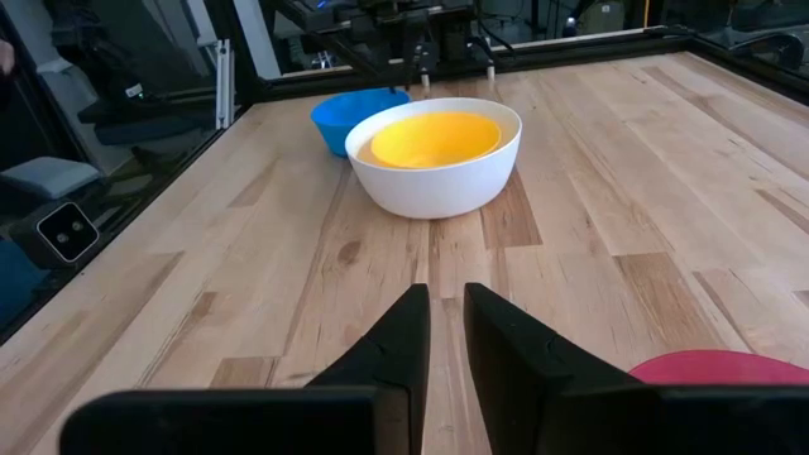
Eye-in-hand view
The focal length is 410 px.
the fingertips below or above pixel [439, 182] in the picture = below
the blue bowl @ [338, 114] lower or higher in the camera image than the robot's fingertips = higher
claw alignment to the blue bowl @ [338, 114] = 10.0 centimetres to the left, 1.0 centimetres up
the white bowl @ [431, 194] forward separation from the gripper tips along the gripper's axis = 21.7 centimetres
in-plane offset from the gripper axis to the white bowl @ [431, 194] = 0.7 centimetres to the right, 3.2 centimetres down
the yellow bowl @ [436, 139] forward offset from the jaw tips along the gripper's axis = 32.6 centimetres
